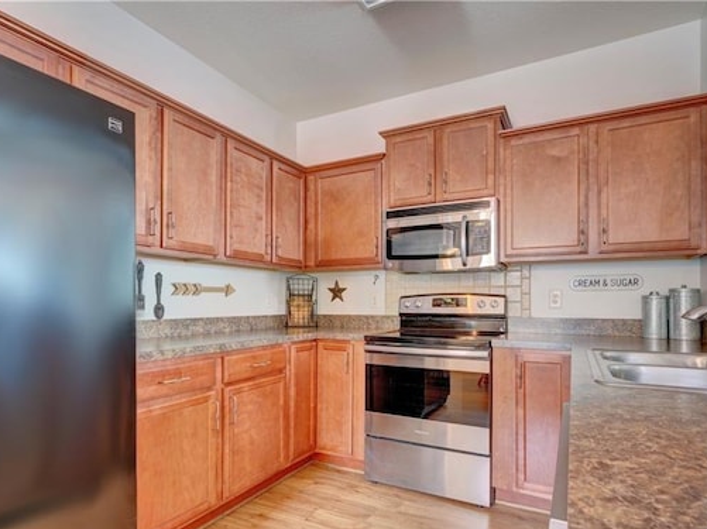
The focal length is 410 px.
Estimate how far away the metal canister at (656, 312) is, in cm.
226.6
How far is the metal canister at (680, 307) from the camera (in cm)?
220.7
